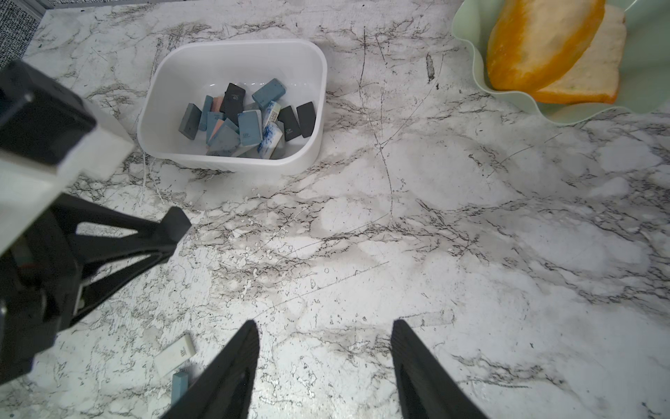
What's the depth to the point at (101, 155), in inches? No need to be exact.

5 in

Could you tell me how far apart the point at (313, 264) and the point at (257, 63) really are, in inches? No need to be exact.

11 in

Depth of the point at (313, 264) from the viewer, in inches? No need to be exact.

12 in

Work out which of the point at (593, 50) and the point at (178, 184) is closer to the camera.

the point at (593, 50)

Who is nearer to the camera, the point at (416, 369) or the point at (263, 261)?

the point at (416, 369)

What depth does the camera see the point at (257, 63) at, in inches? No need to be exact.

13 in

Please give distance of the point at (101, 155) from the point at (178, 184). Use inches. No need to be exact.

10 in

